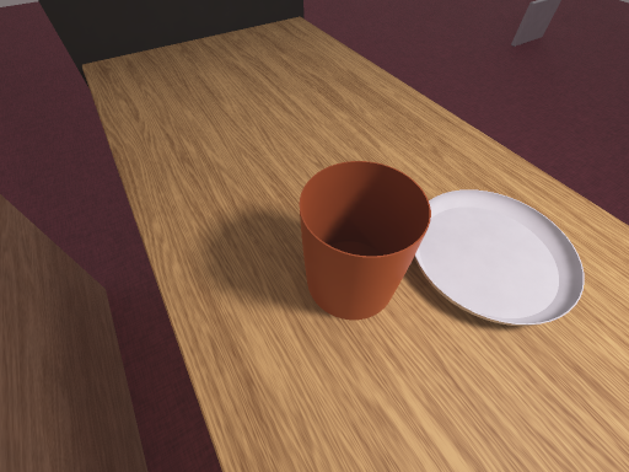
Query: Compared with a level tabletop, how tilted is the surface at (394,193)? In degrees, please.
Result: 89
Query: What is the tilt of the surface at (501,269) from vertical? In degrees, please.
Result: 90
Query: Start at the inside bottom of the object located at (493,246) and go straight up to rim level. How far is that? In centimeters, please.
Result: 2
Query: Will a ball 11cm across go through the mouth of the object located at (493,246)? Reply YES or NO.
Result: YES.
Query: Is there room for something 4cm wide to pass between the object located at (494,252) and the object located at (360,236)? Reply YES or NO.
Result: NO.
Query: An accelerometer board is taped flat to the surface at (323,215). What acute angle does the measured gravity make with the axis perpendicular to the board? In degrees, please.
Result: 88
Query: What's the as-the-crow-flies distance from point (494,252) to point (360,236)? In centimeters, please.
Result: 16
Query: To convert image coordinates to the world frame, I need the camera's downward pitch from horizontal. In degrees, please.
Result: 53
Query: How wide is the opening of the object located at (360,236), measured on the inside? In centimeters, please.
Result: 11
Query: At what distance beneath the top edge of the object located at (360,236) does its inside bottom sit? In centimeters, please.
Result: 12
